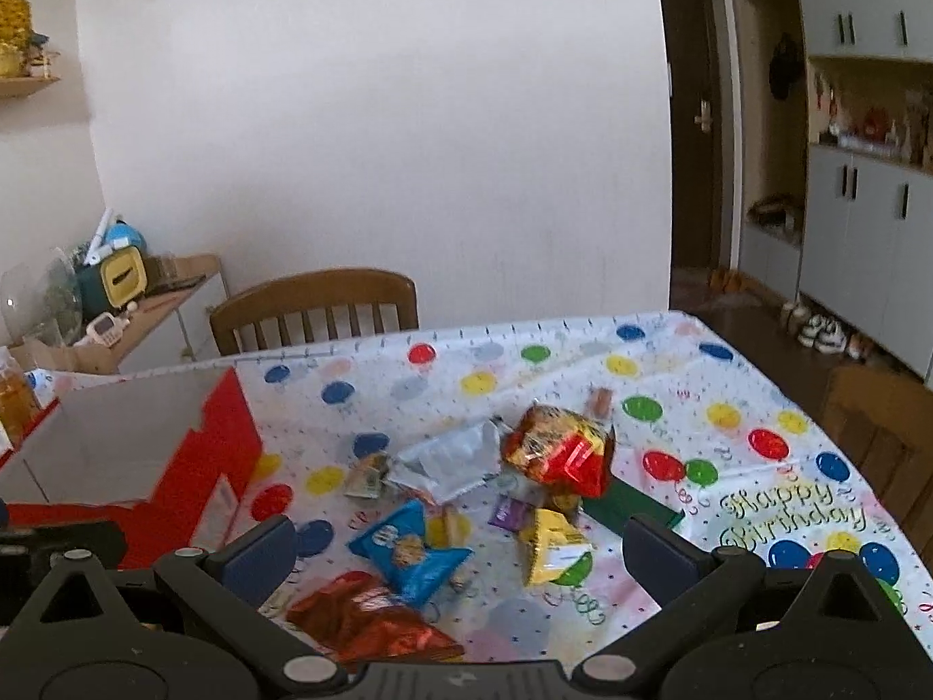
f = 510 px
- Of the two, the brown foil packet located at (364, 625) and the blue cookie packet located at (409, 550), which is closest to the camera?
- the brown foil packet
- How far would I have to move to get from the empty red cardboard box located at (208, 482) to the red-gold bag located at (558, 448) in a straight line? Use millimeters.
- 299 millimeters
- which of the yellow packet located at (551, 547) and the silver pouch does the camera see from farther away
- the silver pouch
- From the camera, how far is the empty red cardboard box? Use millimeters.
- 401 millimeters
